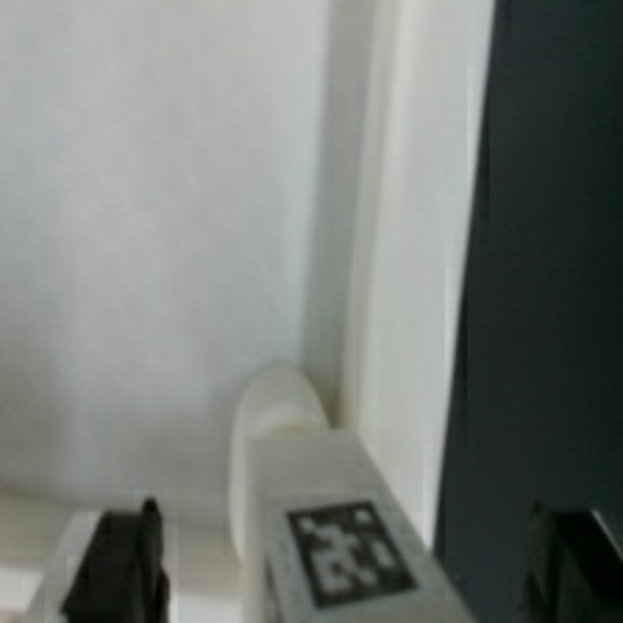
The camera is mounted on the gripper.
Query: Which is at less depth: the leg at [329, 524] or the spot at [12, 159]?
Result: leg at [329, 524]
